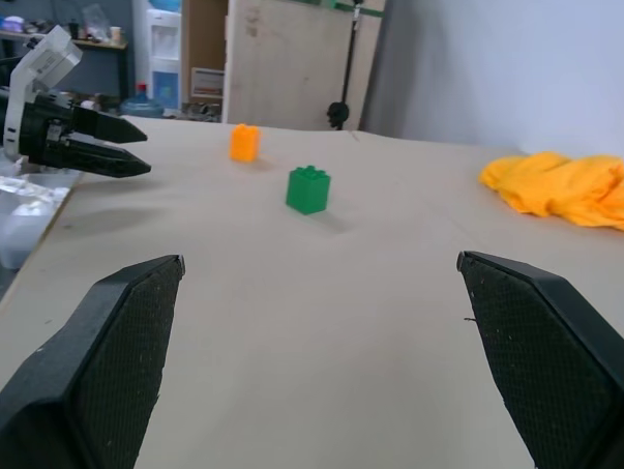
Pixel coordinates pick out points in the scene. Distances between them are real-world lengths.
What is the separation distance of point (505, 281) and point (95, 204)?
38.4 centimetres

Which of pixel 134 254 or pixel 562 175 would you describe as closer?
pixel 134 254

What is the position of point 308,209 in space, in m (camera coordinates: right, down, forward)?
(-0.004, -0.026, 0.432)

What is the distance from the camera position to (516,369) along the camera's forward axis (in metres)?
0.079

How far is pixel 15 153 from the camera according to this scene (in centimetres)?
35.0

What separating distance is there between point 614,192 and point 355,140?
1.302 feet

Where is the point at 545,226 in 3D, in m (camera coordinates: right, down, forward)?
(0.297, -0.011, 0.520)

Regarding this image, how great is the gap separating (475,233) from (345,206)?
15.0 centimetres

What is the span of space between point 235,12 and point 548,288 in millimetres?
1350

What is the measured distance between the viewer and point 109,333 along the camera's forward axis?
0.210ft

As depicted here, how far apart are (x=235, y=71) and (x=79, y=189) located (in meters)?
1.024

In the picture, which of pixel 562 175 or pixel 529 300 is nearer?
pixel 529 300

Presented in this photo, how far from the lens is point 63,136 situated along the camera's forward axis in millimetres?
360

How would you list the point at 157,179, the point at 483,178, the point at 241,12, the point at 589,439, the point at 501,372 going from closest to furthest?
the point at 589,439 < the point at 501,372 < the point at 157,179 < the point at 483,178 < the point at 241,12

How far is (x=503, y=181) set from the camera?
58.0cm

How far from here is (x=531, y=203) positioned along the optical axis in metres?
0.540

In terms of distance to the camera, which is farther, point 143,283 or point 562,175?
point 562,175

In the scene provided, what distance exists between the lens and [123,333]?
0.069 metres

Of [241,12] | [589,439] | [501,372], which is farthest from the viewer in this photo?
[241,12]

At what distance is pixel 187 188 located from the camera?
442 millimetres

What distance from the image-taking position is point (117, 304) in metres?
0.070

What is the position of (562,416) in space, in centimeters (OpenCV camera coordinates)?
(4.1, 3.0, 6.7)

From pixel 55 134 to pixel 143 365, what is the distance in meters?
0.358
